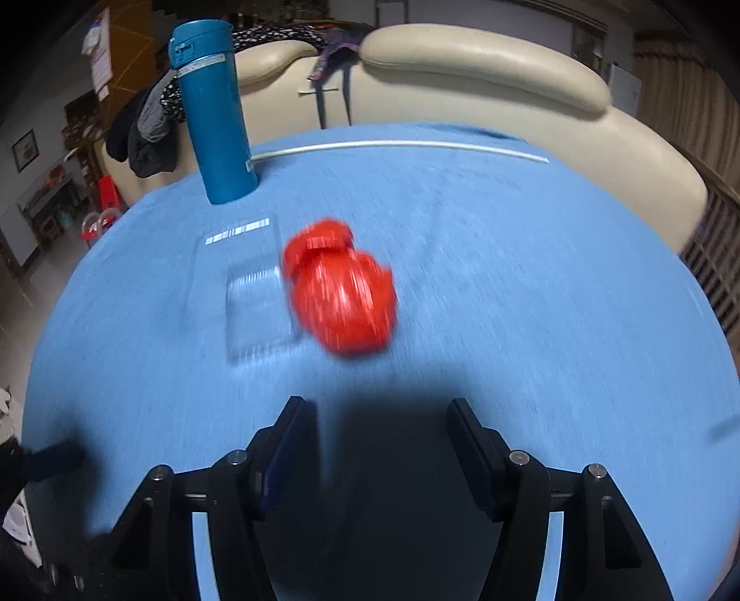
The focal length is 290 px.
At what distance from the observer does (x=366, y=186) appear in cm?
27.5

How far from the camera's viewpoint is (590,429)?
11.6 centimetres

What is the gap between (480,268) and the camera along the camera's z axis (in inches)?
7.57

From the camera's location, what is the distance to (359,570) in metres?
0.084

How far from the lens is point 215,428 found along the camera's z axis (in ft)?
0.398

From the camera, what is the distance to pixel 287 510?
0.328ft

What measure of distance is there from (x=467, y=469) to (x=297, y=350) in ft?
0.344

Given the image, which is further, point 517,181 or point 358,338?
point 517,181

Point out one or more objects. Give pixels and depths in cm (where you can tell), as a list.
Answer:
- clear plastic tray (257, 296)
- teal flask (211, 113): 18.9 cm
- crumpled red plastic bag (342, 289): 11.4 cm
- blue-covered desk (532, 287): 18.1 cm

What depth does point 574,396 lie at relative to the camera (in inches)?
5.07

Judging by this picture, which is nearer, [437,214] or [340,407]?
[340,407]

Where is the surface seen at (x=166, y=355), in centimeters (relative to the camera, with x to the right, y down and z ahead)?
(-13.3, 1.9, 14.7)

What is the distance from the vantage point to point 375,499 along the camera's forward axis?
0.343ft

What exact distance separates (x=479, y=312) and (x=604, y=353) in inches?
3.80

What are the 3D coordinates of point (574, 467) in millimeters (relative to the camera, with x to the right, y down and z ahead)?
(101, 72, 104)

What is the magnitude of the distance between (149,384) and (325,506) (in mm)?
129

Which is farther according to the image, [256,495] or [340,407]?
[340,407]

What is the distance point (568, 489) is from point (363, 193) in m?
0.281
